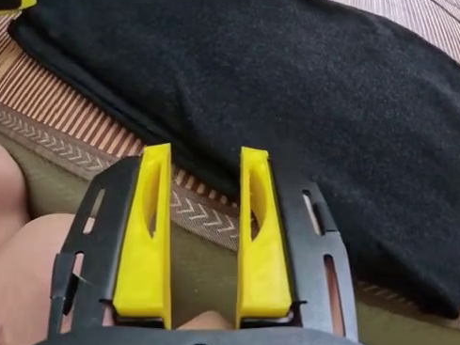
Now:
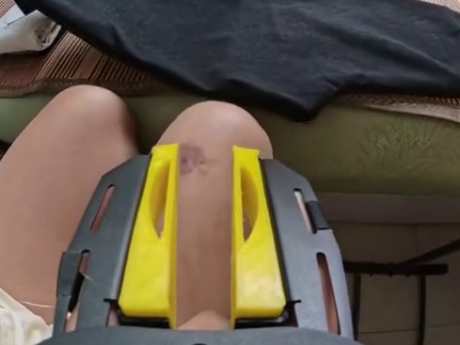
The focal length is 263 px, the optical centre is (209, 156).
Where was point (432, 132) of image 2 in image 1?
[411, 327]
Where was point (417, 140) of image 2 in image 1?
[385, 332]
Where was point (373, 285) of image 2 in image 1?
out of view
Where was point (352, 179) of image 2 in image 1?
hidden
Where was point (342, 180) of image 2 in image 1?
hidden
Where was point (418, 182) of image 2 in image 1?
out of view
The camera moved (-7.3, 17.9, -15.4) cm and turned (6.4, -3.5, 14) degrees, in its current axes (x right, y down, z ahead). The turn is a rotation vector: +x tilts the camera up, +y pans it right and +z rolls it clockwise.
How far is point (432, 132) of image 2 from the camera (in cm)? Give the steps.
In image 1: (411, 327)
Lens distortion: too large to triangulate
Estimated depth ≈ 31.6 cm
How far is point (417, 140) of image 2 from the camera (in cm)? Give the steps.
In image 1: (385, 332)
Lens distortion: too large to triangulate
Estimated depth ≈ 32.7 cm
